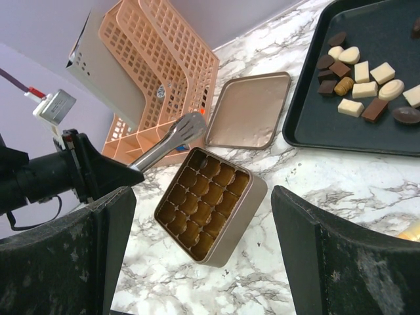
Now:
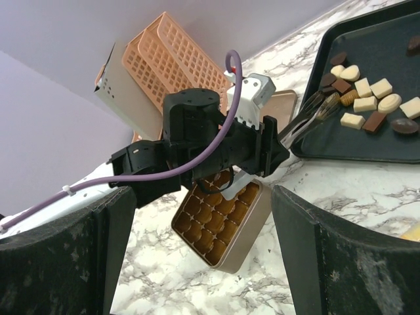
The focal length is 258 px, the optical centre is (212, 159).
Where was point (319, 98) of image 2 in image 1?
[315, 82]
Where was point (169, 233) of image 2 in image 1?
[152, 223]
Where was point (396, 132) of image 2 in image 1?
[398, 122]
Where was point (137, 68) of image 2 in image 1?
[116, 42]
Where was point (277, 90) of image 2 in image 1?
[269, 71]
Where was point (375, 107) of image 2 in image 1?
[375, 93]
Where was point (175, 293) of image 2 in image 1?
[158, 286]
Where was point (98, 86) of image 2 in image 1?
[70, 62]
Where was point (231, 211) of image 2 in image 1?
[219, 202]
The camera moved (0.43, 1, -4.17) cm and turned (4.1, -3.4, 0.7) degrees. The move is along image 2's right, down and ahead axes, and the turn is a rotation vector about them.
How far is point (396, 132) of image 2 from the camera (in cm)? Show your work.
In image 1: (398, 122)
Lens distortion: small
With the camera's turn undone = (398, 122) rotated by (-4.1, 3.4, -0.7) degrees = (420, 137)
Parallax in x = 420 - 396 = 24 px
Pixels from centre = 420 - 212 = 208 px
Depth = (focal length * move right - pixels from centre * move ahead) / parallax = (258 * 0.43 - 208 * (-4.17)) / 24 = (110.94 - (-867.36)) / 24 = 978.3 / 24 = 40.8 cm
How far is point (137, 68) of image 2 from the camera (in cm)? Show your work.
In image 1: (116, 42)
Lens distortion: small
With the camera's turn undone = (116, 42) rotated by (-4.1, 3.4, -0.7) degrees = (134, 67)
Parallax in x = 134 - 137 = -3 px, too small to triangulate
Depth ~ 73.6 cm
